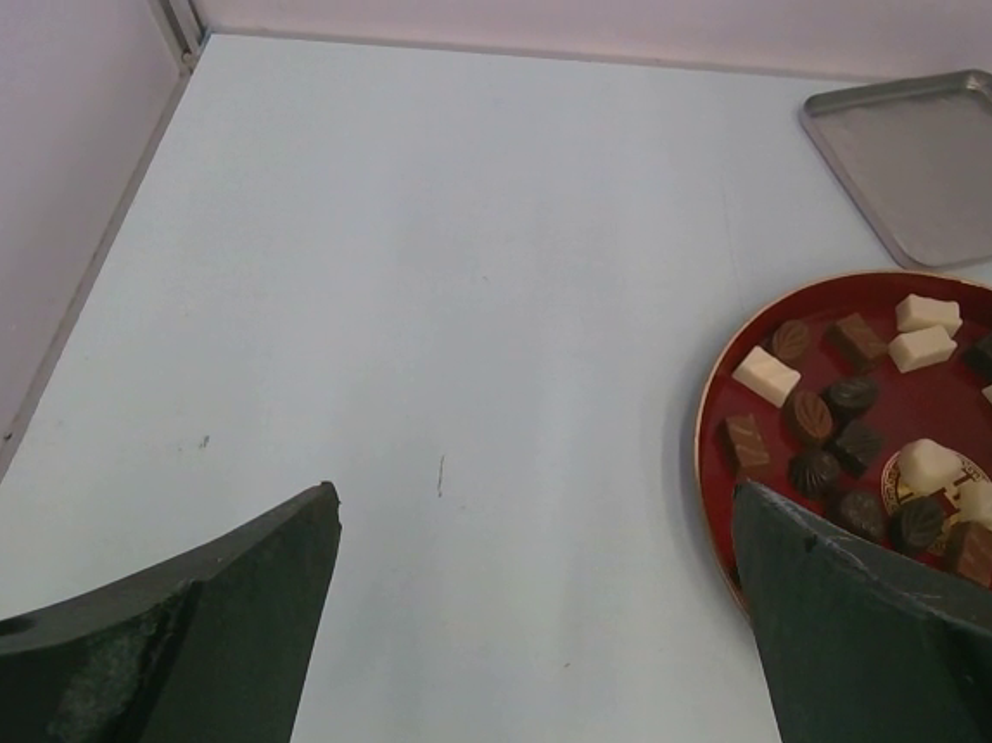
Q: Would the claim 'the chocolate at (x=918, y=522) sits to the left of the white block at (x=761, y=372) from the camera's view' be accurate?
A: no
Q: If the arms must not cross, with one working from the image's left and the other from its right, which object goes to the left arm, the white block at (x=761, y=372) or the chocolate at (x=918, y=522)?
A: the white block
